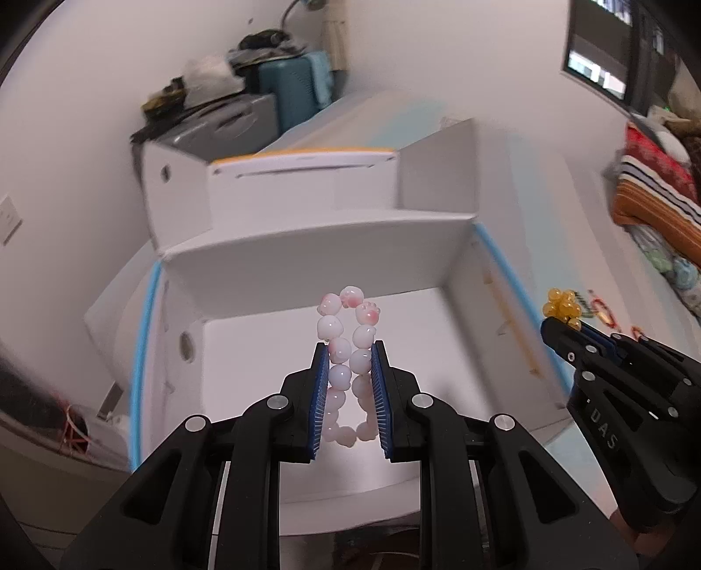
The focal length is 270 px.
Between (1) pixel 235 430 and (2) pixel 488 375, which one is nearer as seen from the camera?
(1) pixel 235 430

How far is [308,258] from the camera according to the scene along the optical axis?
0.868ft

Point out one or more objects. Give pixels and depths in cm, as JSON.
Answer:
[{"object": "white box", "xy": [316, 259], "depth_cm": 26.8}]

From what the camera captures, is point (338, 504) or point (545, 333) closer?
point (545, 333)

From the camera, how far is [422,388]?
0.27 m

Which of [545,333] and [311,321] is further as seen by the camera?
[311,321]

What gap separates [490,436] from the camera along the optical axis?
6.0cm

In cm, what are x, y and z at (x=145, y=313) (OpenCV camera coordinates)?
(-16.8, 2.1, 17.6)

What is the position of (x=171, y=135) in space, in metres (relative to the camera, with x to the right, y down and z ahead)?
(-0.430, -0.369, 0.472)

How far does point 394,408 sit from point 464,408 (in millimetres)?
230

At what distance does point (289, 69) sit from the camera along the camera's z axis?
26.85 inches

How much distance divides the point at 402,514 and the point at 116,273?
928 millimetres

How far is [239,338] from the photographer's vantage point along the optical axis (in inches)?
11.66

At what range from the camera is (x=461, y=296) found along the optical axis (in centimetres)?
31.7

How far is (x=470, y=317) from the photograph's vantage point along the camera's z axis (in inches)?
11.89

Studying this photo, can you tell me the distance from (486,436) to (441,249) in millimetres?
255

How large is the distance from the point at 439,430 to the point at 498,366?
0.24 meters

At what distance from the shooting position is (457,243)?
0.956ft
